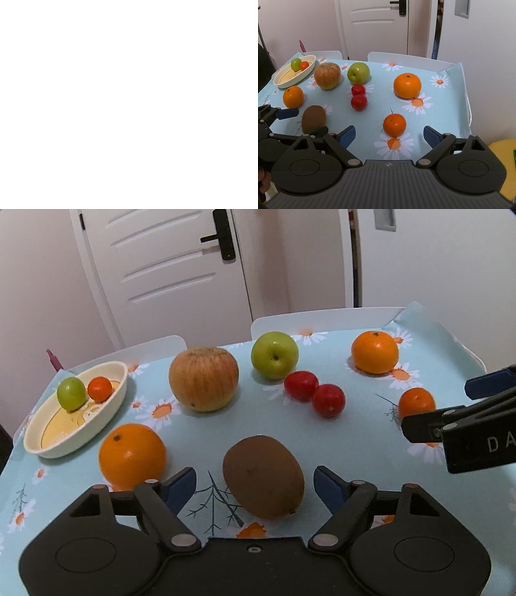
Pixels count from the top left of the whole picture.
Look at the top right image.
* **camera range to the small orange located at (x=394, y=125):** 170 mm
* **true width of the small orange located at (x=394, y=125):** 35 mm
